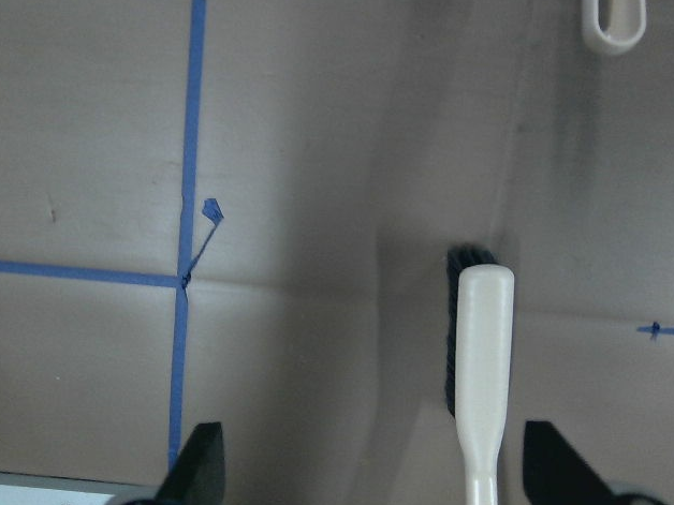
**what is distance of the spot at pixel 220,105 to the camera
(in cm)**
36.7

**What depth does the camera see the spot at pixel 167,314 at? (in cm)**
40.1

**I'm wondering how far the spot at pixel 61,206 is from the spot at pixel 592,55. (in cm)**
41.4

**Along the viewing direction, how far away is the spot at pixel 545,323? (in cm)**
40.9

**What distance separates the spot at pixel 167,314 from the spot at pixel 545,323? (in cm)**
30.8

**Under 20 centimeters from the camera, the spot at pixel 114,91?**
no

